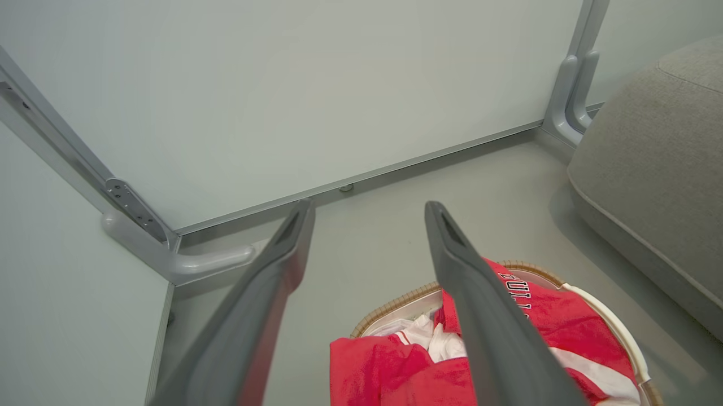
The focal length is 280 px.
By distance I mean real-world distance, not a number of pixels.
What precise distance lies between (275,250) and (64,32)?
19.04 inches

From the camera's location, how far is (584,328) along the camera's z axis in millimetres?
297

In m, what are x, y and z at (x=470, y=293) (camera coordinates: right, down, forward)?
(0.029, 0.026, 0.073)

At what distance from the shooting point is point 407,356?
0.314m

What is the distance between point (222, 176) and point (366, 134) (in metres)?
0.296

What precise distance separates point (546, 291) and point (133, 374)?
1.755ft

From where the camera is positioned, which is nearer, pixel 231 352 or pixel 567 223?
pixel 231 352

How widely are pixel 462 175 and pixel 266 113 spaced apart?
1.573 feet

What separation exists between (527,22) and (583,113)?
321 millimetres

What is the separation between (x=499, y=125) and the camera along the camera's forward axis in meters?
0.664

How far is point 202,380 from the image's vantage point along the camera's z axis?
0.051m

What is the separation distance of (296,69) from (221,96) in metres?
0.127

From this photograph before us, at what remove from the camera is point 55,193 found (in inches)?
12.46

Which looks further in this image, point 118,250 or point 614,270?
point 614,270

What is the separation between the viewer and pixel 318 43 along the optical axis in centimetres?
43.2

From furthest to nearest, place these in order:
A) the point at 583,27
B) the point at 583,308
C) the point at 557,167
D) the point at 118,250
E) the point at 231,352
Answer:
the point at 557,167
the point at 583,27
the point at 118,250
the point at 583,308
the point at 231,352

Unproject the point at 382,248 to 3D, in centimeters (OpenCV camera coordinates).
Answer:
(4.3, 11.2, 57.7)

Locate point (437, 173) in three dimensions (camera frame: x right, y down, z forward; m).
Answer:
(0.195, -0.054, 0.712)

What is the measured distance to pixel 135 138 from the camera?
439 mm

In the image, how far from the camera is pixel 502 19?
49.5 centimetres

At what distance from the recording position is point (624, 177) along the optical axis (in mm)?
390

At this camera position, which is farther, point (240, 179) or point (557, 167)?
point (557, 167)

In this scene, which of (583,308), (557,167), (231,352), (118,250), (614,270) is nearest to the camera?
(231,352)
